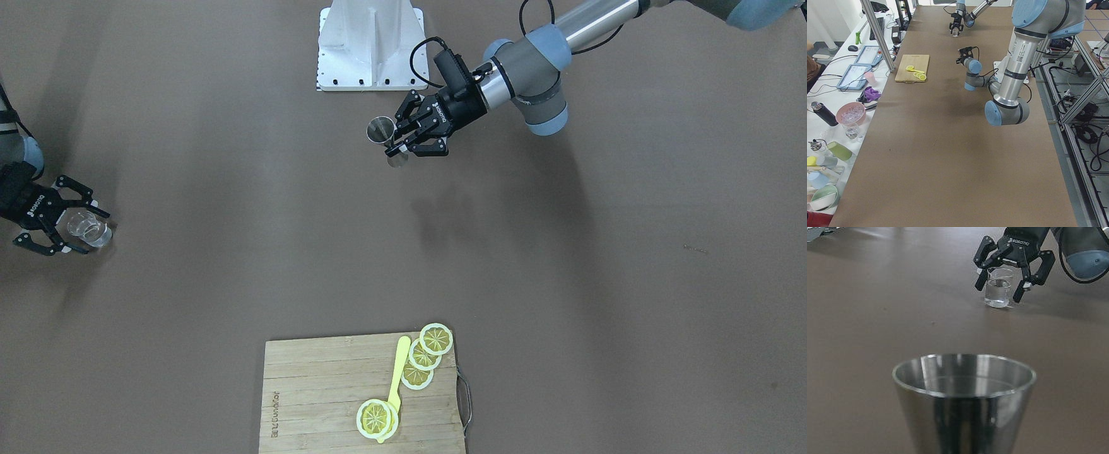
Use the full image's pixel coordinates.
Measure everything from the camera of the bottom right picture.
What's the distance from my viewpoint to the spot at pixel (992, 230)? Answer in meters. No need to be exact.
1.19 m
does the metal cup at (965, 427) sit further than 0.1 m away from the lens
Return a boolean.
true
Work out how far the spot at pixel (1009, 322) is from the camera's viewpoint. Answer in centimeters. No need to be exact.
66 cm
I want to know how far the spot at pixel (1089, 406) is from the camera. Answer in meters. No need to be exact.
0.48 m
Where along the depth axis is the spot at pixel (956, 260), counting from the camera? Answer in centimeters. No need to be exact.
91 cm
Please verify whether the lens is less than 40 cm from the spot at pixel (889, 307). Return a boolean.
false
